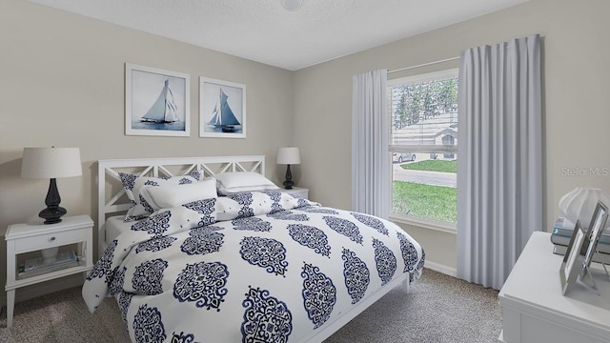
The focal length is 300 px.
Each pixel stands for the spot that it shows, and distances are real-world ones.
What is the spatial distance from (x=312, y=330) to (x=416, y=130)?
2.46 m

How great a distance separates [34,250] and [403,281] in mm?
2893

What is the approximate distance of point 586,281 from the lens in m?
1.11

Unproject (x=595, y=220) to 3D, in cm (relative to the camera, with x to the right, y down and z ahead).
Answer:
(107, 18, 110)

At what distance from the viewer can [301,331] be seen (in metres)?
1.43

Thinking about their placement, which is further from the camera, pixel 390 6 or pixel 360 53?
pixel 360 53

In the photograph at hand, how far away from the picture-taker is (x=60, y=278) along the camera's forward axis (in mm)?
2725

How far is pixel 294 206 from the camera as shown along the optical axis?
110 inches

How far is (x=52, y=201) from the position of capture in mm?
2400

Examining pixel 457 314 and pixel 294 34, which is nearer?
pixel 457 314

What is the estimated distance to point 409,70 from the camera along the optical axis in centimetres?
321

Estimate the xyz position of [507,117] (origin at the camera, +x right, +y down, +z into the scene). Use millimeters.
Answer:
(1695, -451, 2504)

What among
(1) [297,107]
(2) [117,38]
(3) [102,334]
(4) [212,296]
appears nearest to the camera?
(4) [212,296]

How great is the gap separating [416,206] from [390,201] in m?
0.30

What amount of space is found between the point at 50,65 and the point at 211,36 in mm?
1439

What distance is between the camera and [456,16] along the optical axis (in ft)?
8.91

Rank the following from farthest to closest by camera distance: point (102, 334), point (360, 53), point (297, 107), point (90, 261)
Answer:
point (297, 107) → point (360, 53) → point (90, 261) → point (102, 334)

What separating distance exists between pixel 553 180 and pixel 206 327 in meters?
2.69

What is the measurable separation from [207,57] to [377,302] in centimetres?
320

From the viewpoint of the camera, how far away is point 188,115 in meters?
3.43

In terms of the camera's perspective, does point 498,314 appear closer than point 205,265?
No

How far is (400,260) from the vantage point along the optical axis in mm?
2223

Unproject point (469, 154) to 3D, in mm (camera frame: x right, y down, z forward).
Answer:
(1488, -151, 2709)
